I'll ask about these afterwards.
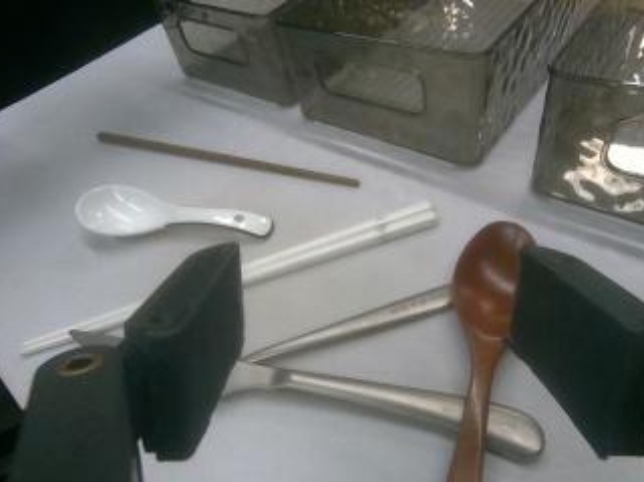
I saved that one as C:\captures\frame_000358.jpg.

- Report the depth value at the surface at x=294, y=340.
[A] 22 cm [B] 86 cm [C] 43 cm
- [A] 22 cm
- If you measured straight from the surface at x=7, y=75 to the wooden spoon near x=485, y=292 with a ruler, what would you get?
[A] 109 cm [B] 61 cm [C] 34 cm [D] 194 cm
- [B] 61 cm
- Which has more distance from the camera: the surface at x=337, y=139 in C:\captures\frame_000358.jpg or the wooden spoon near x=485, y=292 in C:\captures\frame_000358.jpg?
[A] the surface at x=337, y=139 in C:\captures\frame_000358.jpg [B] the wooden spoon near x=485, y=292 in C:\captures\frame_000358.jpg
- [A] the surface at x=337, y=139 in C:\captures\frame_000358.jpg
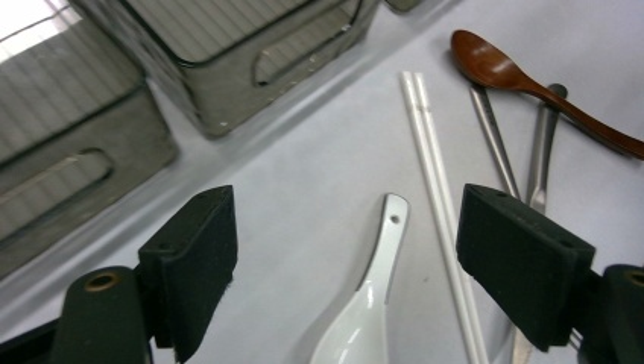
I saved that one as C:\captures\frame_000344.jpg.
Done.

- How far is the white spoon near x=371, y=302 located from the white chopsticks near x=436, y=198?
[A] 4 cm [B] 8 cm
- [B] 8 cm
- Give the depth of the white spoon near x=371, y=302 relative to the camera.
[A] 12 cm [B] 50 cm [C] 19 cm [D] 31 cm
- [C] 19 cm
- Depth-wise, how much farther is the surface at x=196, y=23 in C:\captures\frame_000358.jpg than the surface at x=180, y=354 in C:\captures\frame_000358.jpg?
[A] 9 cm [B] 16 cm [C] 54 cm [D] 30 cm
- [D] 30 cm
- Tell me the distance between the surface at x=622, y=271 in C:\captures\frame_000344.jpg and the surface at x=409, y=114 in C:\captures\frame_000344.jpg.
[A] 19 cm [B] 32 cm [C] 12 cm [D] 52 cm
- [A] 19 cm
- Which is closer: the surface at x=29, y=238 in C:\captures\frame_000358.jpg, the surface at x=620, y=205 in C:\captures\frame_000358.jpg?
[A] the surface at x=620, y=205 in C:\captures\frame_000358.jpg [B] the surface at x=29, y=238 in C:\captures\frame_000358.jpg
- [A] the surface at x=620, y=205 in C:\captures\frame_000358.jpg
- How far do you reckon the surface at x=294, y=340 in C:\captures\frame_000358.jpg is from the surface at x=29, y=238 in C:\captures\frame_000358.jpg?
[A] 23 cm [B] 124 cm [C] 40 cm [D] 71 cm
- [A] 23 cm
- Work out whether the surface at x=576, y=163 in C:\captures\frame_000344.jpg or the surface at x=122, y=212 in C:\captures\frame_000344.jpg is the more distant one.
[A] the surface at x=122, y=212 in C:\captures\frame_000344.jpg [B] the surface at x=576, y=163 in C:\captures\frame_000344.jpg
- [B] the surface at x=576, y=163 in C:\captures\frame_000344.jpg
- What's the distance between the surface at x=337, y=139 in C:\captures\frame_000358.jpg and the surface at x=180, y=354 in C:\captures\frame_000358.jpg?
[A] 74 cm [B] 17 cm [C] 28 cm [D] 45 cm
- [C] 28 cm
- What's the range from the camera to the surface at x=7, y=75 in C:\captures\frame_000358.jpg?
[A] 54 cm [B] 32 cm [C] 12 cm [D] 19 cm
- [A] 54 cm
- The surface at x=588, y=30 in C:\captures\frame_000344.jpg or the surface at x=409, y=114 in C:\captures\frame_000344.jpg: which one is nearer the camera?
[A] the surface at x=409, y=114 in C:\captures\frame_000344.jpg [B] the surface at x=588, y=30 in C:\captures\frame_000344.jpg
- [A] the surface at x=409, y=114 in C:\captures\frame_000344.jpg
